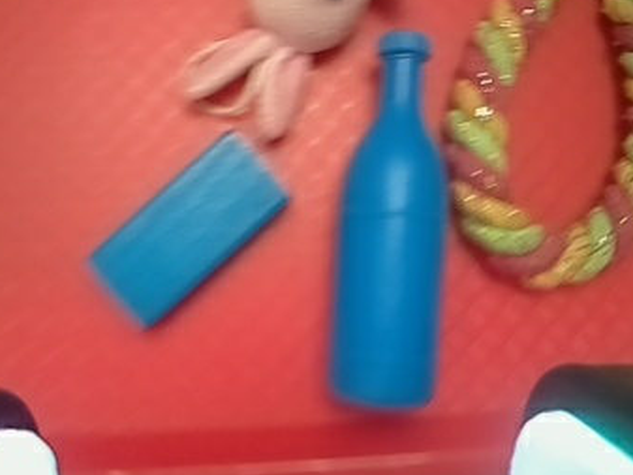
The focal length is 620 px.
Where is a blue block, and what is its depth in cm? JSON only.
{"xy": [224, 198], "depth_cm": 19.3}
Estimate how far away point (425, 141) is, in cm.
18.5
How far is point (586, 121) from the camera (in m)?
0.206
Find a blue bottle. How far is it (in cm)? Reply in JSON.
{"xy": [395, 188], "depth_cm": 18.0}
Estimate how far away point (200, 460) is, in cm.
18.9
